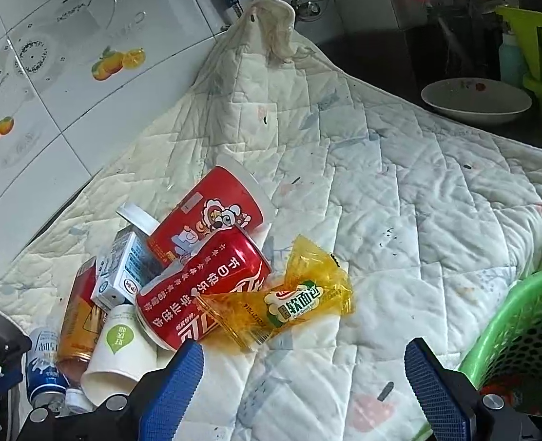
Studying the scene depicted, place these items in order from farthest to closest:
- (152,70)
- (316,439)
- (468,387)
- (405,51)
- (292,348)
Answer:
1. (405,51)
2. (152,70)
3. (292,348)
4. (316,439)
5. (468,387)

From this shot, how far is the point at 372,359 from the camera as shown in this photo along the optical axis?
0.173m

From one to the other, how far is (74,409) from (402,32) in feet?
2.564

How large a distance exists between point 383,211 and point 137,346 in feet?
0.818

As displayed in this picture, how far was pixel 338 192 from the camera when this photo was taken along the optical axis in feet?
1.062

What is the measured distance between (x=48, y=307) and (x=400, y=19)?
90.7 cm

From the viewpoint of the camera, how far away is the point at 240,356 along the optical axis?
0.217 metres

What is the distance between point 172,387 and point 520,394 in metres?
0.426

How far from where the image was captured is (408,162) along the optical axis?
316 mm

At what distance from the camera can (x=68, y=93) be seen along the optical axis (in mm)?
402

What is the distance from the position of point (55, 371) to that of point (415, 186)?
0.429 meters

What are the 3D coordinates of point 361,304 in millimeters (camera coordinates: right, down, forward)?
(67, 61, 208)

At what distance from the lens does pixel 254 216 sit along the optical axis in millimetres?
290

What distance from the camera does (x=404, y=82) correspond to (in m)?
0.566

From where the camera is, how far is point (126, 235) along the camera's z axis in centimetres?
31.5

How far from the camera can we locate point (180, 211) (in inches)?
10.82

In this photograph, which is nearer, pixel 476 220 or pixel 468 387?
pixel 468 387

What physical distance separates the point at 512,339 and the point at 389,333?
180mm

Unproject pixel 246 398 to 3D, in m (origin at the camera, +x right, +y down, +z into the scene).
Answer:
(-0.020, 0.125, 0.187)

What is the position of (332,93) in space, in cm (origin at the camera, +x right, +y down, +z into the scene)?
(9.6, -21.3, 46.0)

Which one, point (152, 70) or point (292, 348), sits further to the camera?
point (152, 70)

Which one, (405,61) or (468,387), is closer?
(468,387)

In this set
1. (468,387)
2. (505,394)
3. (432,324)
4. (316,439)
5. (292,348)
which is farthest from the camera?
(505,394)
